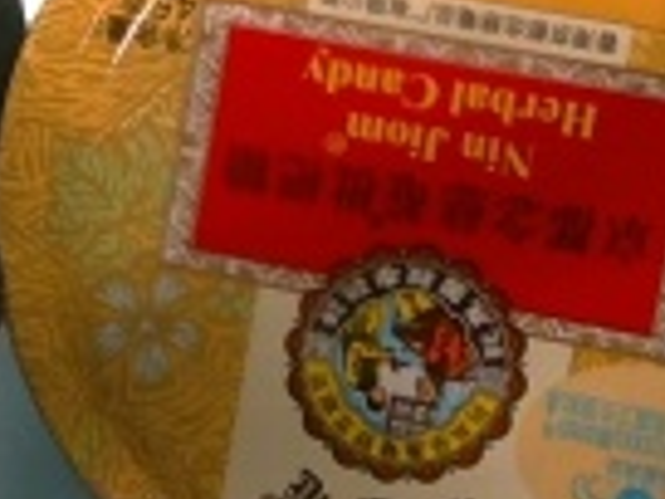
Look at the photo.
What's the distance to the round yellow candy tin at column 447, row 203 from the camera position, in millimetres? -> 74
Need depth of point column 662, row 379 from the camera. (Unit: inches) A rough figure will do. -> 3
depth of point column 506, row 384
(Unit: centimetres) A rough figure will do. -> 7
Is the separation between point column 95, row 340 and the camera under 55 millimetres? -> No.
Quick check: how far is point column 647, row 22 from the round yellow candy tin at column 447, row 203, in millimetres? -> 19
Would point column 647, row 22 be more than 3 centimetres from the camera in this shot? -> Yes.
